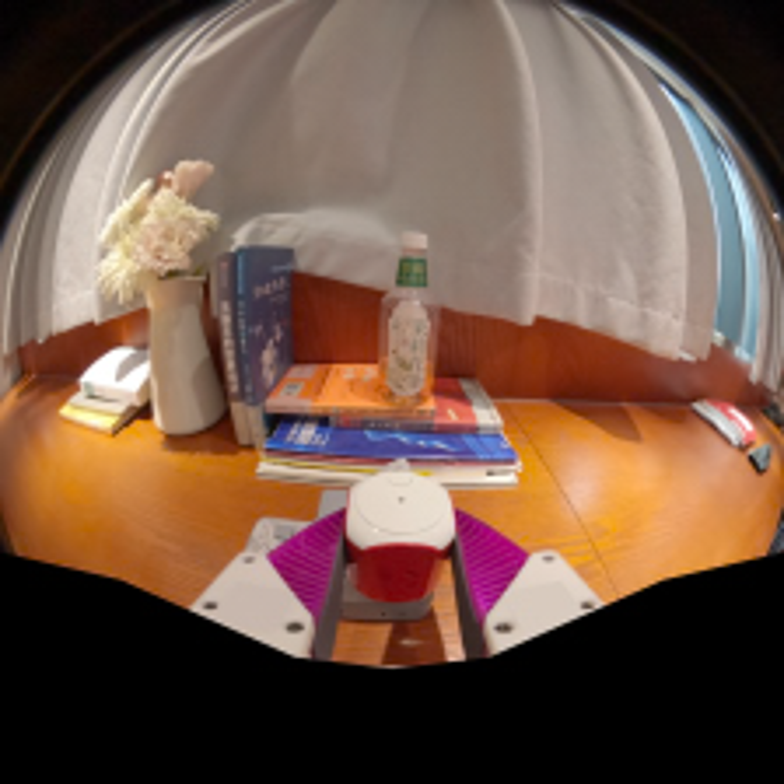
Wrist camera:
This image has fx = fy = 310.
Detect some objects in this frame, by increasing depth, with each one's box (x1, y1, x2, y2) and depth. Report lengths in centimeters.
blue book: [214, 252, 252, 444]; 26.9 cm
blue book: [234, 245, 294, 448]; 31.9 cm
clear glass bottle: [378, 231, 441, 406]; 32.4 cm
blue book: [266, 416, 518, 466]; 34.5 cm
white flower vase: [147, 276, 228, 434]; 35.1 cm
orange book: [266, 364, 434, 420]; 39.5 cm

